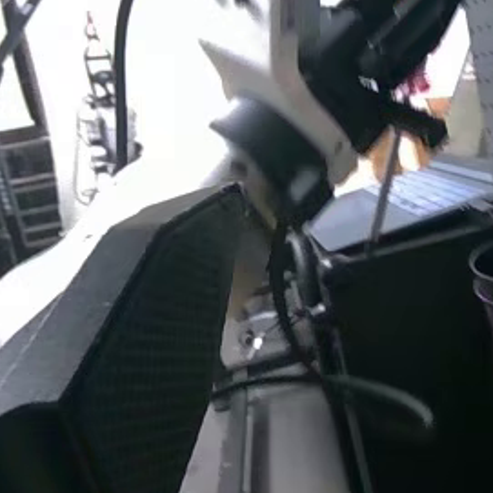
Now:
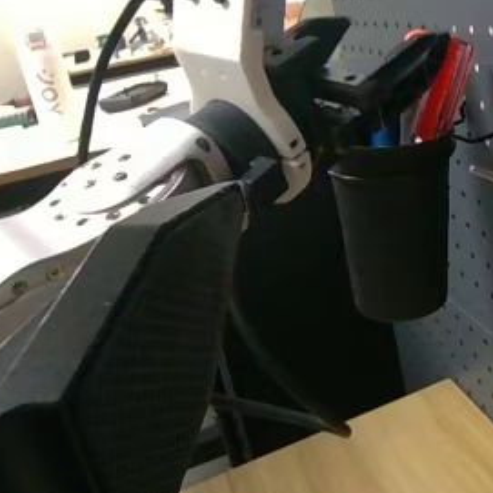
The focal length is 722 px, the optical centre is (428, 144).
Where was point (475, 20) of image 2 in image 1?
out of view
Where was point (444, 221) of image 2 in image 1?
out of view
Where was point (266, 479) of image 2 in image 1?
out of view
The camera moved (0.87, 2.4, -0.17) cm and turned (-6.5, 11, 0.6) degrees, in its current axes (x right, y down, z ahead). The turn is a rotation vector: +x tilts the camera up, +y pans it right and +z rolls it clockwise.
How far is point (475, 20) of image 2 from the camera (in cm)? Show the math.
Match in image 1: out of view, so can't triangulate
Depth by eye ≈ 41.9 cm
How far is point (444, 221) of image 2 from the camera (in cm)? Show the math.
Match in image 1: out of view, so can't triangulate
Depth by eye ≈ 43.5 cm
